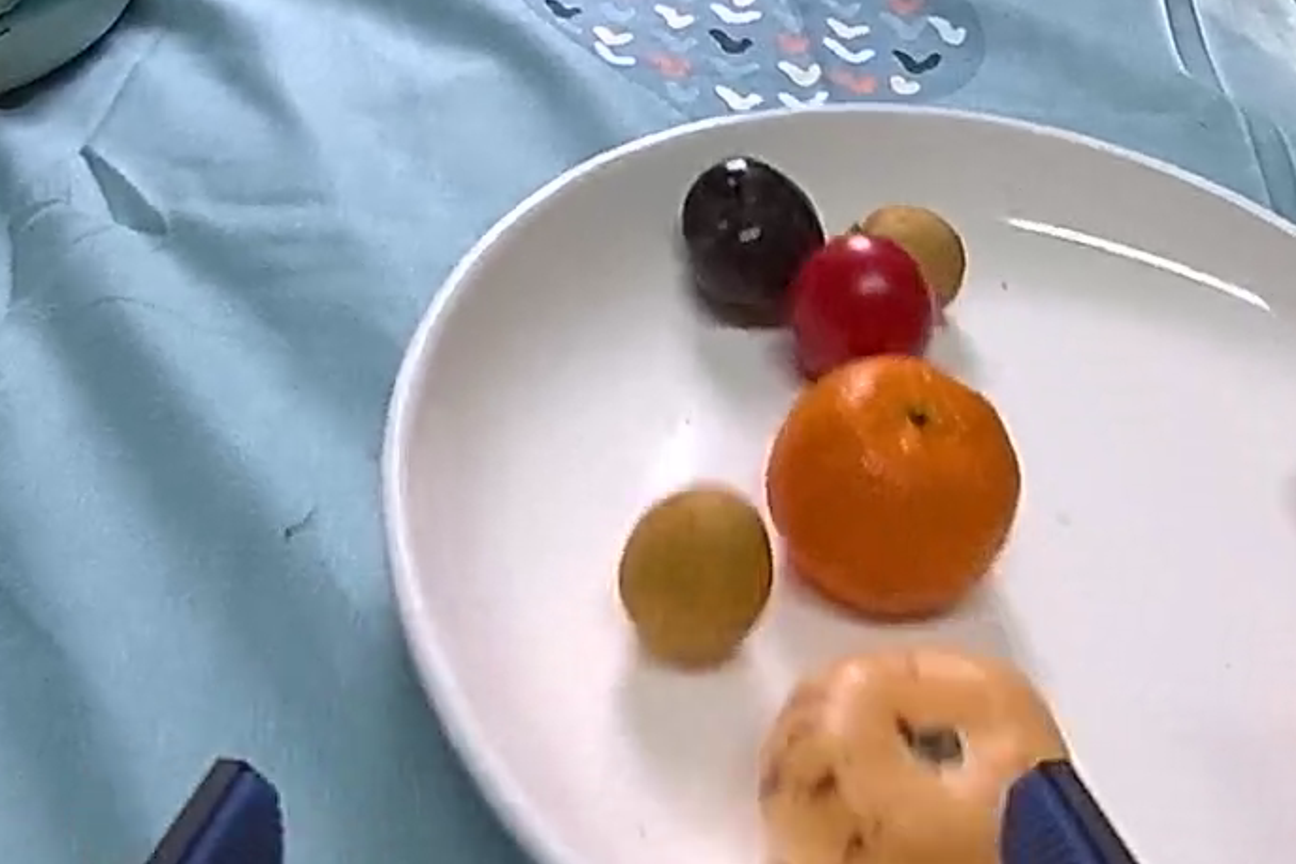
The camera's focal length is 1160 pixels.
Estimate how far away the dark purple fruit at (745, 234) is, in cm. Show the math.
Real size ≈ 3.4 cm
Edges: (709, 303), (779, 172)
Size in pixels = √((779 − 709)² + (303 − 172)²) = 149 px
Distance = focal length × real size / size in pixels = 1160 × 3.4 / 149 = 26.5 cm
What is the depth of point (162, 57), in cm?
34.7
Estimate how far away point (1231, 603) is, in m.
0.211
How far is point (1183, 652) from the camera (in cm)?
20.3
